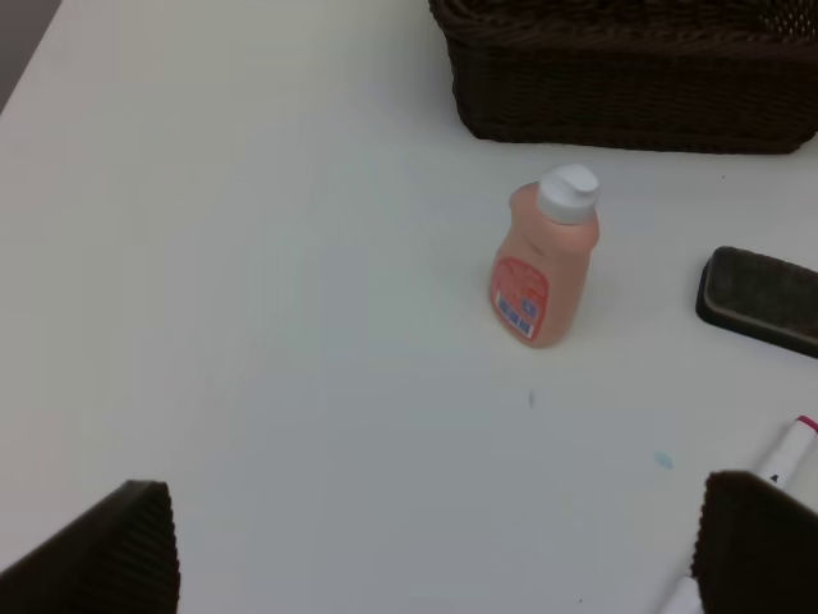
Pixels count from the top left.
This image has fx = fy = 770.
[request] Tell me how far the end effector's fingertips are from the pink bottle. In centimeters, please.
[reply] About 25.3 centimetres from the pink bottle.
